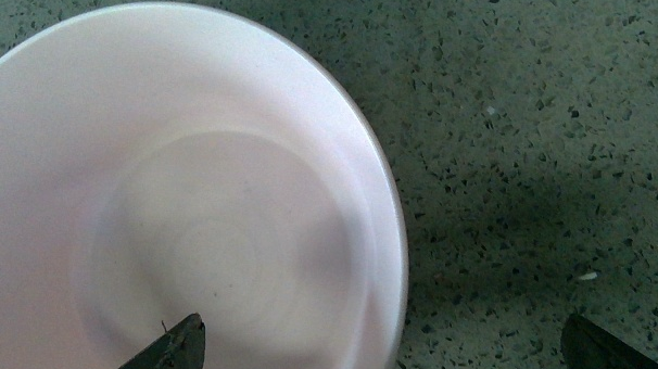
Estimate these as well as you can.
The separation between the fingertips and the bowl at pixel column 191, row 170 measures 7 cm.
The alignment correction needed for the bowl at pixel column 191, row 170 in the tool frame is 5 cm to the left and 2 cm up.
